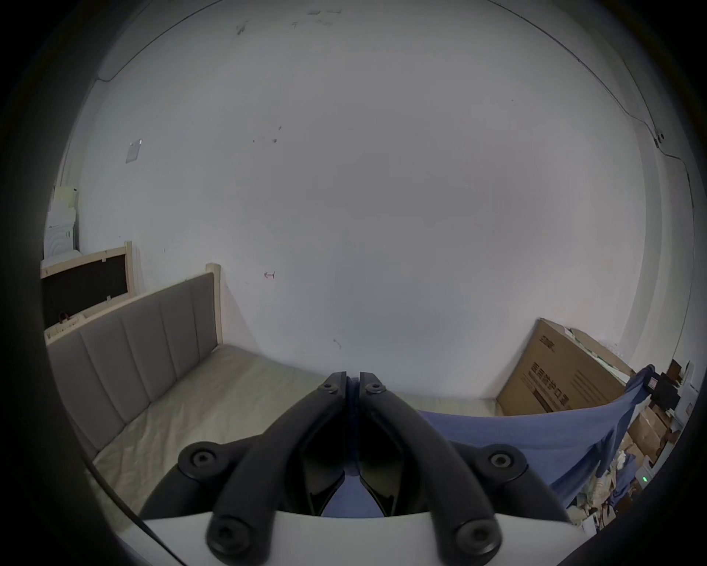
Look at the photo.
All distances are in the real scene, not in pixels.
[request] How much is the distance from the spot at (432, 334) to the spot at (287, 209)?
[reply] 76.4 centimeters
[request] Give an estimate of the distance between the spot at (502, 294) and the spot at (255, 180).
[reply] 112.4 centimeters
[request] How far is the spot at (287, 209) from where the picture was taken?
[reply] 74.1 centimeters
[request] how far away is the spot at (194, 259) from the camera in this shot
[reply] 83.1 centimeters
[request] I'm wondering how far the spot at (232, 436) is from the spot at (194, 259).
[reply] 80.3 centimeters
[request] How far off is the spot at (232, 436) from whoever took this picture?
[reply] 46.7 centimeters
[request] Is it the spot at (373, 124) or the spot at (502, 294) that's farther from the camera?
[reply] the spot at (502, 294)
